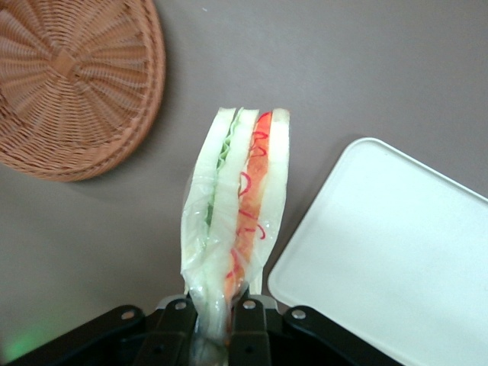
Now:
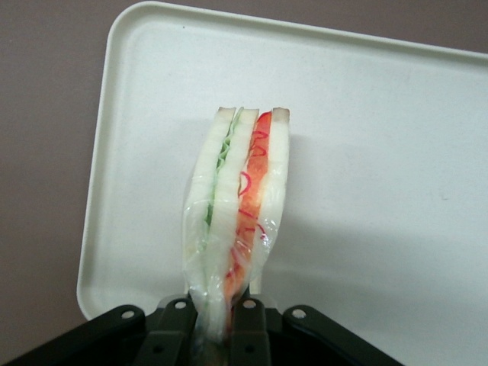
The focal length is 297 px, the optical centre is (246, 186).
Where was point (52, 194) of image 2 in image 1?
hidden
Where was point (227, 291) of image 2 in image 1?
moved
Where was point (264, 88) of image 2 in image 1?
[417, 202]
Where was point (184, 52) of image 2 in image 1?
[382, 167]
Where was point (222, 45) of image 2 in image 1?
[404, 170]
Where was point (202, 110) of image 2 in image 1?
[378, 201]
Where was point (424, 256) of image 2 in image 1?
[462, 314]
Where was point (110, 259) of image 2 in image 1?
[291, 262]
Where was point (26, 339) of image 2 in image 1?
hidden
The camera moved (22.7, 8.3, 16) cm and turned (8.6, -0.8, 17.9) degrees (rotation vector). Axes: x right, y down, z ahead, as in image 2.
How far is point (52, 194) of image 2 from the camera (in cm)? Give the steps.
Match in image 1: hidden, so can't triangulate
Estimated depth ≈ 25.0 cm
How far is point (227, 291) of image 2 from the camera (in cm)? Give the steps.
Match in image 1: it moved, so can't triangulate
Estimated depth ≈ 12.1 cm
